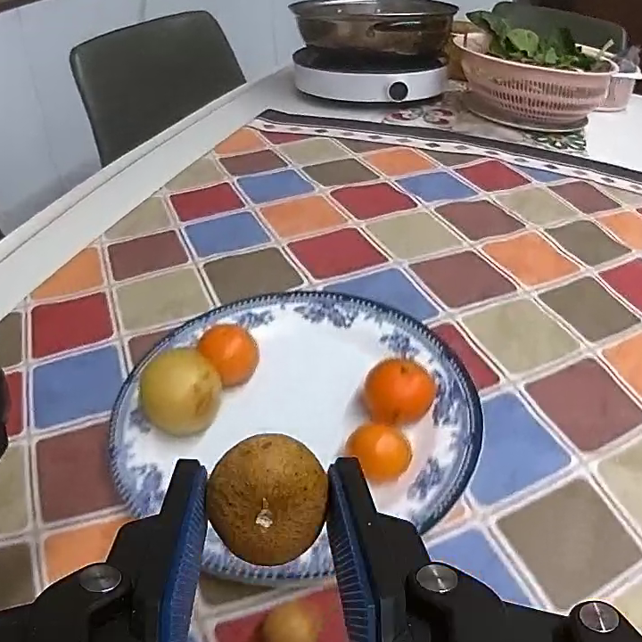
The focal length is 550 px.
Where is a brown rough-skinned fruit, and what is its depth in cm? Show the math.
Position in the image: (269, 483)
Endpoints: (228, 450), (308, 546)
Apparent span = sqrt((308 - 228)^2 + (546 - 450)^2) = 125 px
Real span: about 2.7 cm
Depth = focal length * real span / apparent span = 550 * 2.7 / 125 = 11.9 cm
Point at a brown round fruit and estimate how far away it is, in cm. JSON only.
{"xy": [290, 628], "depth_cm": 21.0}
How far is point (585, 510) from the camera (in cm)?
25.5
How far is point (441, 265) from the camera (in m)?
0.44
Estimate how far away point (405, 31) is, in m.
0.66
